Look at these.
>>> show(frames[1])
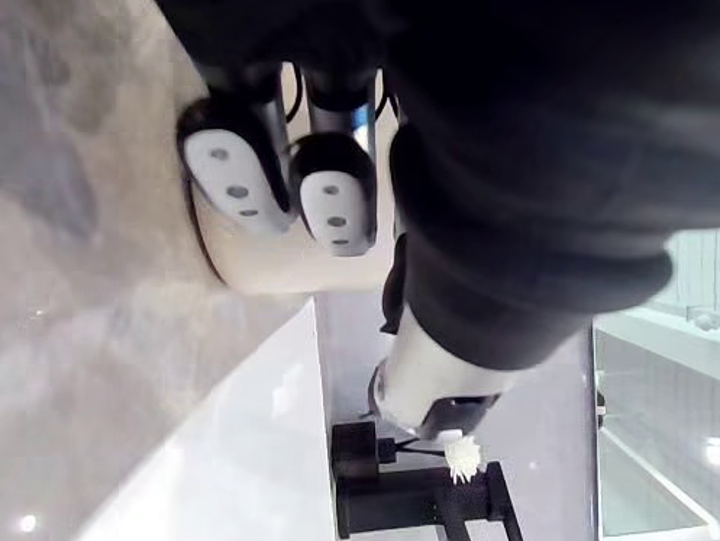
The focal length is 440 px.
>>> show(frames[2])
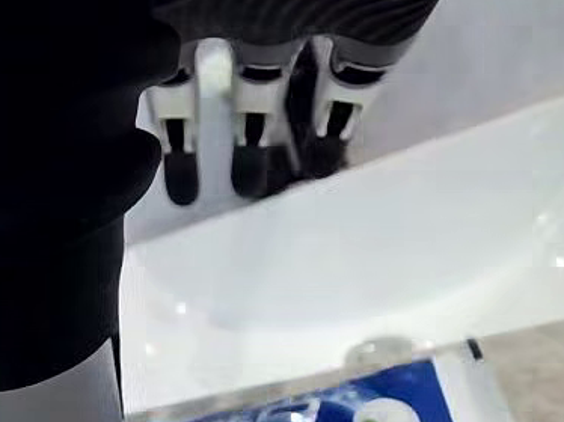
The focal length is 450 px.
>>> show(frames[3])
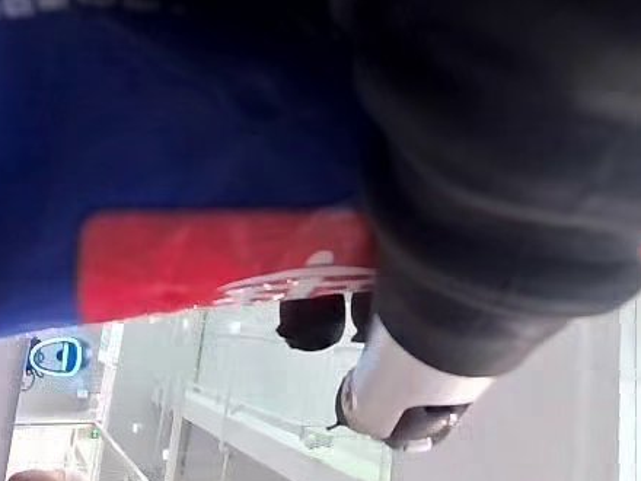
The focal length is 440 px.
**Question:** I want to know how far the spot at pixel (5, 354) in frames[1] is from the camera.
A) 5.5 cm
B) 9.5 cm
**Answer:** B

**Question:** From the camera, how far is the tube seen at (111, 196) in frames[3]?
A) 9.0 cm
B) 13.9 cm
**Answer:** A

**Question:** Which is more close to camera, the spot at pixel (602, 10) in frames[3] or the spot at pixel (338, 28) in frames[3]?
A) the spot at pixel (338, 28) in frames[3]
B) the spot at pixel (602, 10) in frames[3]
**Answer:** B

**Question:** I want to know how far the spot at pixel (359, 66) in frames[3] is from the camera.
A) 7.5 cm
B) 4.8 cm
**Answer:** A

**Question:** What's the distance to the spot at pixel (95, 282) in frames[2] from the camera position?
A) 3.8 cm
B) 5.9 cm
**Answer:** B

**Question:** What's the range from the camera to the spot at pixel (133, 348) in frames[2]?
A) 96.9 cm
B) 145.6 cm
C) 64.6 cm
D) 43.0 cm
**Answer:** D

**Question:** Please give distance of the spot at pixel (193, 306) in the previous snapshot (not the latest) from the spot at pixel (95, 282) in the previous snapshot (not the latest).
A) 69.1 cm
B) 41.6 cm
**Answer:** B

